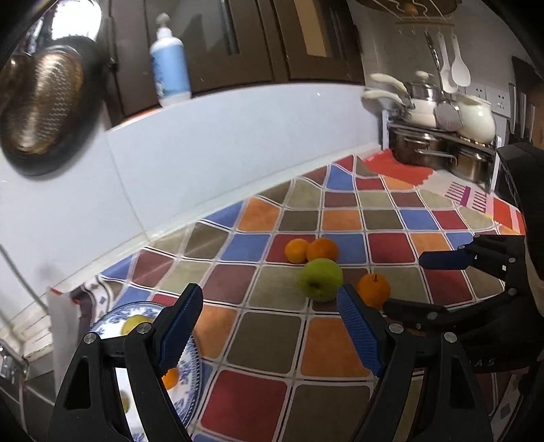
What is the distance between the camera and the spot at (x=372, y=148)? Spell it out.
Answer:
Fifty-eight centimetres
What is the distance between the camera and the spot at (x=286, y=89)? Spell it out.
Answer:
Thirty-six centimetres
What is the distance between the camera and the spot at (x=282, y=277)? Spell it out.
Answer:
Twenty-seven centimetres
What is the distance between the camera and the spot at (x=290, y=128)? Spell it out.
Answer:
Forty centimetres
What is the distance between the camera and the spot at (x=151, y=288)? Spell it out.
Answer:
Twenty-nine centimetres
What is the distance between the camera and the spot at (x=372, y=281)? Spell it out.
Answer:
Nineteen centimetres
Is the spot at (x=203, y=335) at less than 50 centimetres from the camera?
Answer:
Yes
